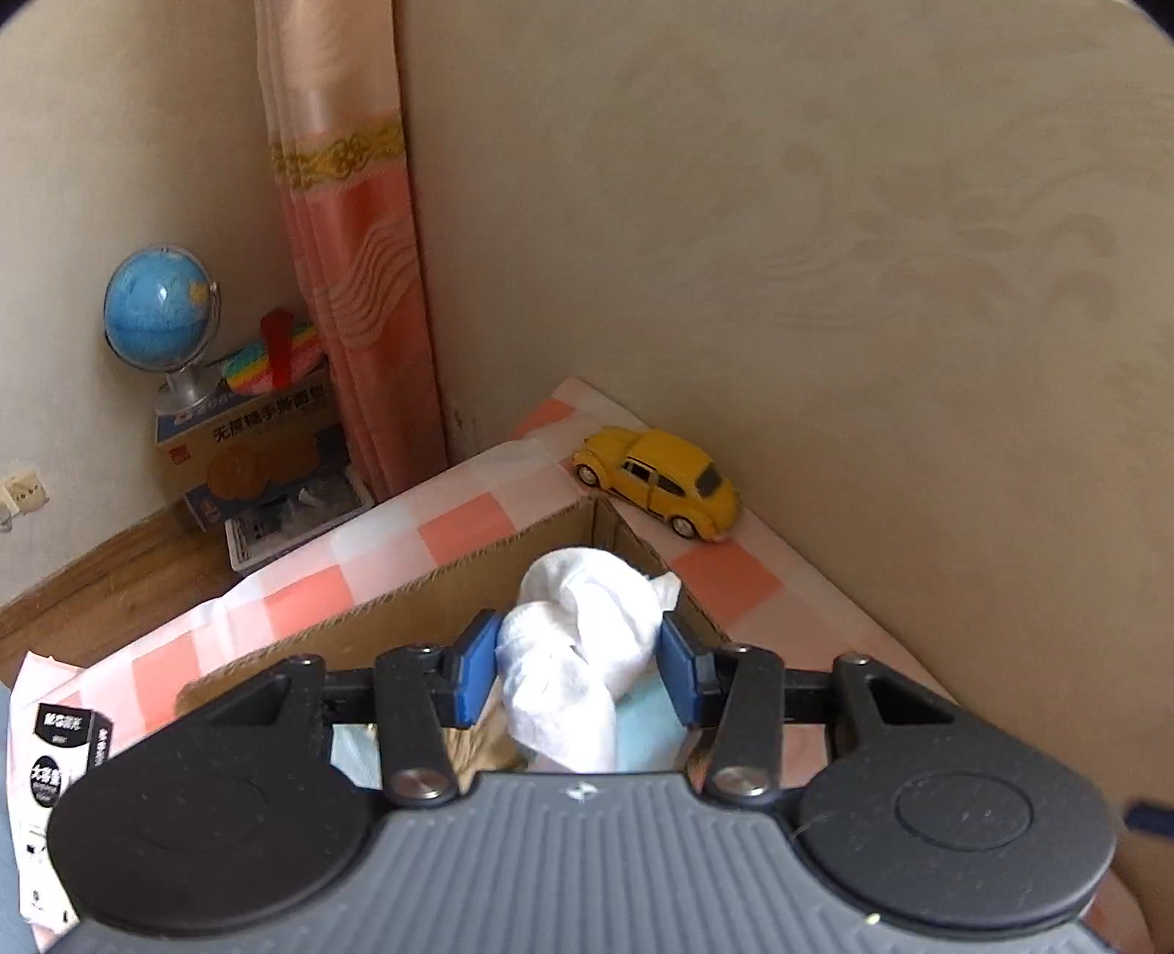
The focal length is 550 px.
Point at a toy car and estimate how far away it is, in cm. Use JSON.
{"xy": [657, 481], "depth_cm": 33.6}
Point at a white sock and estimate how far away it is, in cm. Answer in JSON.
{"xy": [580, 646], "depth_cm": 13.1}
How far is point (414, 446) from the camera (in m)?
0.822
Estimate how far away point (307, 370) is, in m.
0.791
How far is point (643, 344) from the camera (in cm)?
38.7
